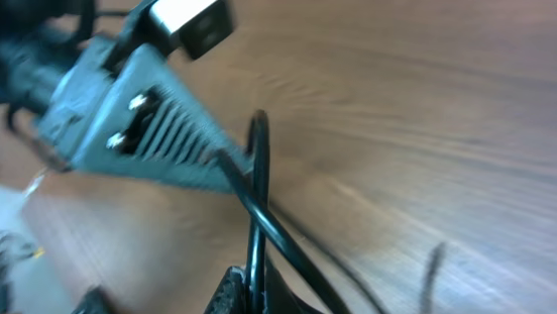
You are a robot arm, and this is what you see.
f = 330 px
I'd like to know which is nearer the camera: the spot at pixel x=391, y=179 or the spot at pixel x=70, y=229. Tell me briefly.
Answer:
The spot at pixel x=391, y=179.
Order the spot at pixel x=510, y=65 and the spot at pixel x=97, y=294 by distance to the camera: which is closest? Answer in a sentence.
Answer:
Pretty sure it's the spot at pixel x=510, y=65.
What's the distance from my viewpoint to the spot at pixel x=231, y=262 in millimeters? Tell me briefly.
Answer:
About 483 mm.
For the spot at pixel x=275, y=73 and the spot at pixel x=156, y=57, how much farther from the camera is the first in millimeters? Tell me briefly.
Answer:
434 mm, approximately.
The spot at pixel x=70, y=229 and the spot at pixel x=156, y=57: distance in millimeters? Tell me briefly.
Answer:
~689 mm
Estimate the true distance between the spot at pixel x=391, y=179 and the spot at pixel x=97, y=294. Give it in millimeters. Tell me briefly.
Answer:
Looks like 526 mm.
